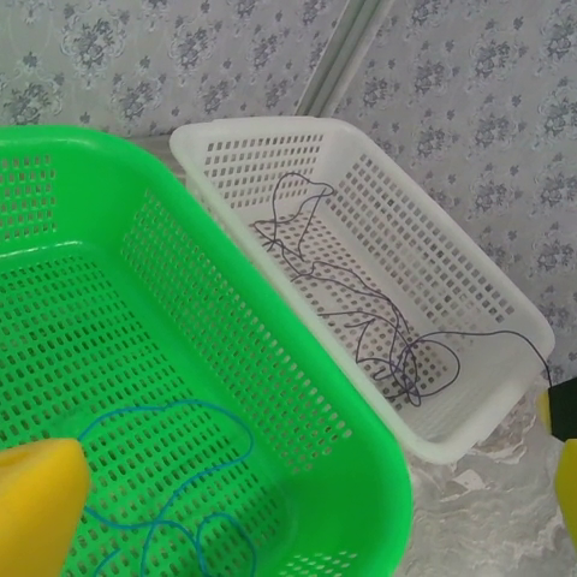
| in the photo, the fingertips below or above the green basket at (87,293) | Below |
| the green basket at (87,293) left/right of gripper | Left |
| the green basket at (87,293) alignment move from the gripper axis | 18.6 cm to the left, 9.4 cm down |
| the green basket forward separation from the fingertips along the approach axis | 26.7 cm |
